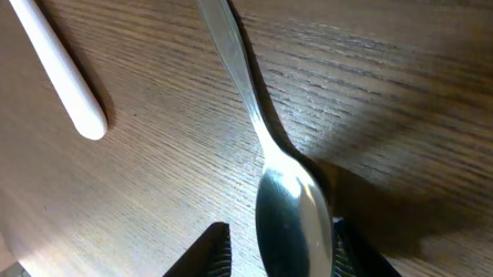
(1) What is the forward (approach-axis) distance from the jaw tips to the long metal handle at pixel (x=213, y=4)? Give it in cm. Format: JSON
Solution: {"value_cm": 2.5}
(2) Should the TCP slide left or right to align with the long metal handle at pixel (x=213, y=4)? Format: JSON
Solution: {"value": "left"}
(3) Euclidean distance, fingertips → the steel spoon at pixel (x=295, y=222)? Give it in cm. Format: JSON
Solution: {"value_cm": 0.6}
